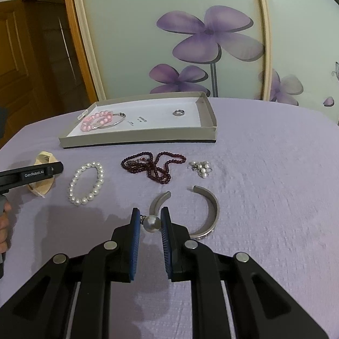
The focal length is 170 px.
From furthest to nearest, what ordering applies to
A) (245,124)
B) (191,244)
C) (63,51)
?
1. (63,51)
2. (245,124)
3. (191,244)

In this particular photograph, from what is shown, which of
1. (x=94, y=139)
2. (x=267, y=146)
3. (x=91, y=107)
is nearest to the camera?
(x=267, y=146)

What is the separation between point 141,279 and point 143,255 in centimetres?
2.3

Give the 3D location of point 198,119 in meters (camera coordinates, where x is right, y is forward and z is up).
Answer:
(0.060, 0.324, 0.101)

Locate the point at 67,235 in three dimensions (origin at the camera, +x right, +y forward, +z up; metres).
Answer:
(-0.114, 0.154, -0.076)

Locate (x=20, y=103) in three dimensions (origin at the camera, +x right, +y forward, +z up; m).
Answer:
(-1.298, 0.952, 0.601)

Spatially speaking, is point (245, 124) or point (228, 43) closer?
point (245, 124)

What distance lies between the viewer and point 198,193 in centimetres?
18.9

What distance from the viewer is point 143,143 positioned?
27.4 centimetres

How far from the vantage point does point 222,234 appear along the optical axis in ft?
0.492

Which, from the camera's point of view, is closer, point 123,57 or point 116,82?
point 123,57

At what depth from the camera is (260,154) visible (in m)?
0.232

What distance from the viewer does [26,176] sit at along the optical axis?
0.457 ft

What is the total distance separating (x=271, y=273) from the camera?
11.2cm

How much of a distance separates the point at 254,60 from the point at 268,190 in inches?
28.03

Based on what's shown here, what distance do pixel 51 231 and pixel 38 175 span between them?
71 mm

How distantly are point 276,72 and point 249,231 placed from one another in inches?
34.00

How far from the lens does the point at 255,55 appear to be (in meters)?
0.559

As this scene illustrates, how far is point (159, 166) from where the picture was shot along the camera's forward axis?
0.228m

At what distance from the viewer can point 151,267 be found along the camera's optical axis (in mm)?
132

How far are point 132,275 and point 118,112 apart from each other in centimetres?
39.3

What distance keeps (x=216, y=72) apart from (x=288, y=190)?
0.663 meters

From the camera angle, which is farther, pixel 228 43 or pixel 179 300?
pixel 228 43
